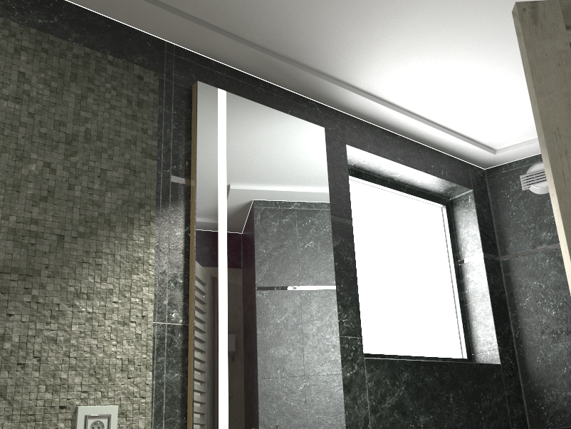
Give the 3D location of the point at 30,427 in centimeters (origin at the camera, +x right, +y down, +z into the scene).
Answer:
(-72, 61, 190)

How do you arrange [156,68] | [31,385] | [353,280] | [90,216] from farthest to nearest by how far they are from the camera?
[353,280] → [156,68] → [90,216] → [31,385]

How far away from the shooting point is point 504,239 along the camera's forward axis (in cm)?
371

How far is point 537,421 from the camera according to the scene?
3309 millimetres

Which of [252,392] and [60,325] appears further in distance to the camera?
[252,392]

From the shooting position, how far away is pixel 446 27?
2623 millimetres

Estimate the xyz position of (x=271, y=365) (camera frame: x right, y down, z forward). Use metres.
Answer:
(-0.05, 0.57, 2.40)

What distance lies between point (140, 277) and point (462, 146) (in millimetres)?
2149

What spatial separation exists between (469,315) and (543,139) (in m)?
2.07

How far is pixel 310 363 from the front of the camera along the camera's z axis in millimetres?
2510

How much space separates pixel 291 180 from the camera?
2771mm

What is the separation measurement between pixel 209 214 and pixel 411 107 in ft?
4.46

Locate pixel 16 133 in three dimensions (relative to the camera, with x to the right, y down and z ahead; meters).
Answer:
(-0.86, -0.26, 2.16)

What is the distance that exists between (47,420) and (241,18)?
1.61 metres

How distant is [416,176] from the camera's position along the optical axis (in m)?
3.54

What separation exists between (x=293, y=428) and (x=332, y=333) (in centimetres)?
44

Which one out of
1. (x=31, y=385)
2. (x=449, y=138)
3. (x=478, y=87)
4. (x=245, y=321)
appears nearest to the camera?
(x=31, y=385)

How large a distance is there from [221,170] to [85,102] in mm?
546

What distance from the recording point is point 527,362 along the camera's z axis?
3.43 m

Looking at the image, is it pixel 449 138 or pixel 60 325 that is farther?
pixel 449 138

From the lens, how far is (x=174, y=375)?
2.21 meters

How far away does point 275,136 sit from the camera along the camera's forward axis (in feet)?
9.18

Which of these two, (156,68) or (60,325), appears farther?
(156,68)
